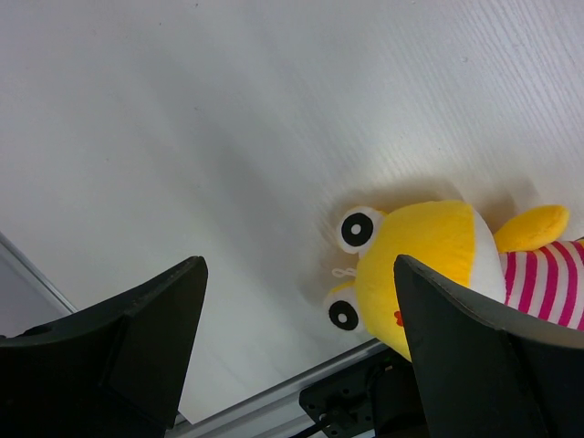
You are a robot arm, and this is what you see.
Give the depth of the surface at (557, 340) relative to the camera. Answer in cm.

Somewhere near 6.2 centimeters.

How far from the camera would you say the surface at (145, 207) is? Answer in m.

Close to 0.301 meters.

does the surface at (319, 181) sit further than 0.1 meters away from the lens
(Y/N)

Y

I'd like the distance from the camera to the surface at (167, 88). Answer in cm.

Depth: 26.4 centimeters.

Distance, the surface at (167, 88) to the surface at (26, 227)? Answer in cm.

Close to 19.1 centimeters.

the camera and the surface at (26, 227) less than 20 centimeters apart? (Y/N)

N

